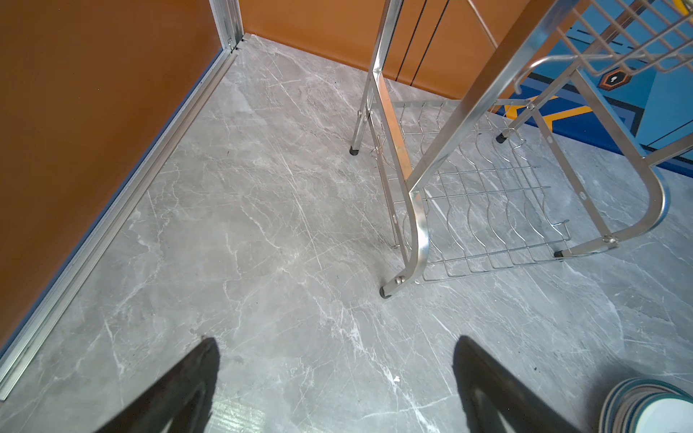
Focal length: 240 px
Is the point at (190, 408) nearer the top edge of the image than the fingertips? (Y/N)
N

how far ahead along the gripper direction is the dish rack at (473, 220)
approximately 29.4 centimetres

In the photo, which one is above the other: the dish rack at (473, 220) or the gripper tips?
the dish rack at (473, 220)

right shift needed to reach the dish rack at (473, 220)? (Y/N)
Y

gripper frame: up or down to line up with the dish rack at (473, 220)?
down

